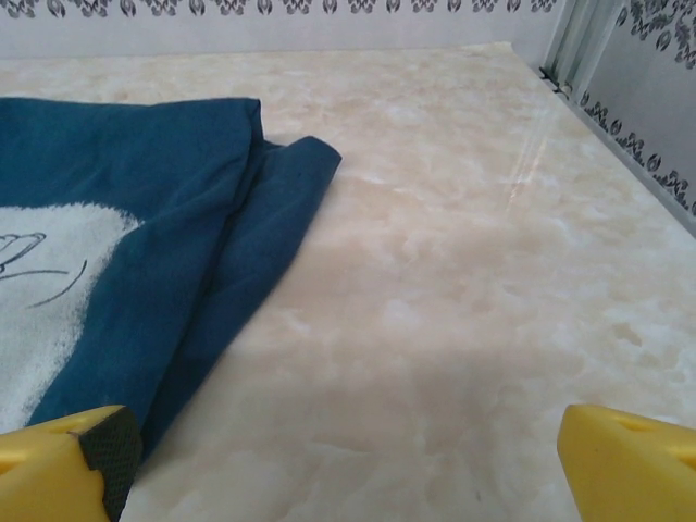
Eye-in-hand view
To be level with the t-shirt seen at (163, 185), the gripper must still advance 14.0 cm.
Viewed through the wrist-mounted camera, the t-shirt is displaced vertically from the gripper's boresight by 1.6 cm up.
In the gripper's forward direction, the gap from the tips to the graphic measures 7.0 cm.
Lining my fingers up with the graphic takes a sideways move of 11.6 cm left.
Compared with the jaws, the t-shirt is off to the left.
